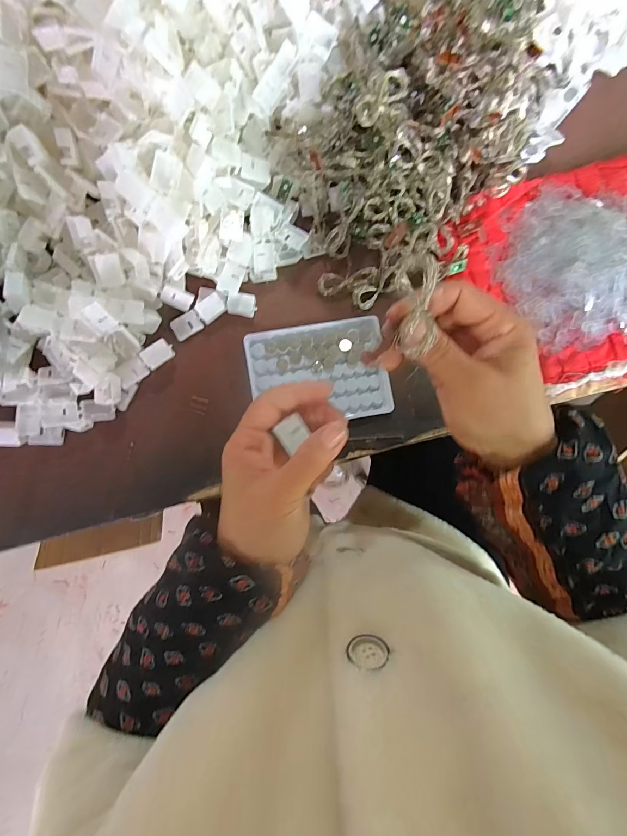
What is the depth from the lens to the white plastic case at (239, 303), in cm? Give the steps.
Edge pixels: (226, 305), (256, 305)
Actual size across the view ≈ 2.9 cm
Apparent size = 256 − 226 = 30 px
Focal length ≈ 370 px
Depth = focal length × actual size ÷ apparent size = 370 × 2.9 ÷ 30 = 35.8 cm
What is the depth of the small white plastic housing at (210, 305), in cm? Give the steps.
Edge pixels: (198, 316), (223, 297)
Actual size across the view ≈ 3.0 cm
Apparent size = √((223 − 198)² + (316 − 297)²) = 31 px
Depth = focal length × actual size ÷ apparent size = 370 × 3.0 ÷ 31 = 35.8 cm
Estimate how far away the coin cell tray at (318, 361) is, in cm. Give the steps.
Edge pixels: (251, 393), (386, 372)
Actual size across the view ≈ 13.2 cm
Apparent size = √((386 − 251)² + (393 − 372)²) = 137 px
Depth = focal length × actual size ÷ apparent size = 370 × 13.2 ÷ 137 = 35.6 cm
